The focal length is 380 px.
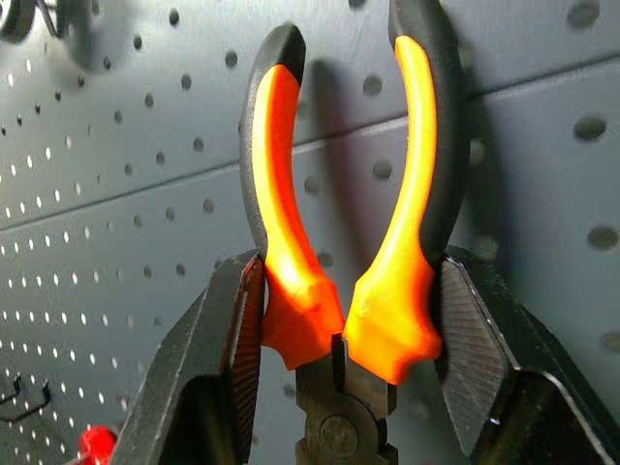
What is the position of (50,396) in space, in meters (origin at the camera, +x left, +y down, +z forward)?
(0.174, 0.113, 0.258)

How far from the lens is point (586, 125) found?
8.8 cm

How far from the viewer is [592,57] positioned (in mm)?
85

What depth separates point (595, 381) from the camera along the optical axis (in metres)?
0.096

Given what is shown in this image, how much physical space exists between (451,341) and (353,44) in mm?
85

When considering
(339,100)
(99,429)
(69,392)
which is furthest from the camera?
(69,392)

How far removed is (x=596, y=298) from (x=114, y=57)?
0.196m

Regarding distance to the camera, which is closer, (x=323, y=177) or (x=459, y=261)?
(x=459, y=261)

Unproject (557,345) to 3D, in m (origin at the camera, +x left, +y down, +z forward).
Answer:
(-0.042, 0.019, 0.063)

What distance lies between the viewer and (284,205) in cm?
9.0

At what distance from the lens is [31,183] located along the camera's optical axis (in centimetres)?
22.6

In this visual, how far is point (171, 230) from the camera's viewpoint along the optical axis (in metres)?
0.167

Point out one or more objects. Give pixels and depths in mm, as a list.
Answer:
- pliers (285, 208): 90 mm

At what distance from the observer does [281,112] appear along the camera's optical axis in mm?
98

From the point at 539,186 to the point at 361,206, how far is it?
0.048m

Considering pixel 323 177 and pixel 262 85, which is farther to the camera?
pixel 323 177

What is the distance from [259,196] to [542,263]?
7.3 centimetres

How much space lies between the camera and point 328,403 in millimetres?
84
